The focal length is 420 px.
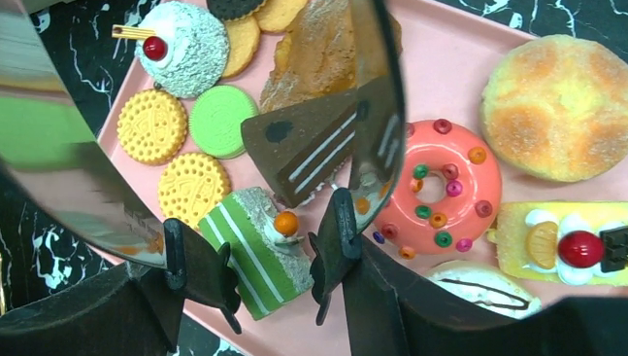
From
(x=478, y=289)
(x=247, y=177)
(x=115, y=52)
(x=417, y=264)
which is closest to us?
(x=478, y=289)

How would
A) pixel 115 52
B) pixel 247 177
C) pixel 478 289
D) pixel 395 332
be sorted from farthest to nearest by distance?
pixel 115 52 → pixel 247 177 → pixel 478 289 → pixel 395 332

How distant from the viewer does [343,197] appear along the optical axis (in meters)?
0.119

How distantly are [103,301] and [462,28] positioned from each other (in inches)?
8.70

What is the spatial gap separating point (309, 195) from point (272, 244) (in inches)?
1.29

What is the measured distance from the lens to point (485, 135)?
0.685 ft

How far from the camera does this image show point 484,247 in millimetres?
218

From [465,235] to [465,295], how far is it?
1.07 inches

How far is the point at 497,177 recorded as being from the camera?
20.2 centimetres

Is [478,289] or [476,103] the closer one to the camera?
[478,289]

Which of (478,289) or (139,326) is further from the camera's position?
(478,289)

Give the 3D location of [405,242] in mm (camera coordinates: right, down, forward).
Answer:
(44, 32, 209)

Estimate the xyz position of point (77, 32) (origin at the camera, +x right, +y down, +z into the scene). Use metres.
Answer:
(-0.173, -0.106, 0.297)

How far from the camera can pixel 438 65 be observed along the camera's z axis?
0.234 metres

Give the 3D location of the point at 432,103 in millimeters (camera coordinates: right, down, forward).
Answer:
(64, -40, 233)

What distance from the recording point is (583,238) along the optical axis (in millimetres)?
162

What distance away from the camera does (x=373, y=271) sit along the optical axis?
98 millimetres

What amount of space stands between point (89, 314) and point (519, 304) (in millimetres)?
182

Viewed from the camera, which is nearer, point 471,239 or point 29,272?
point 471,239

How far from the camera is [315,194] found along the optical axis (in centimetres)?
24.0

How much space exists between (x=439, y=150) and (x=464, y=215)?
0.033 m

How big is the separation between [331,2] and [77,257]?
0.237 metres

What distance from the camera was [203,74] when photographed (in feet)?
0.810
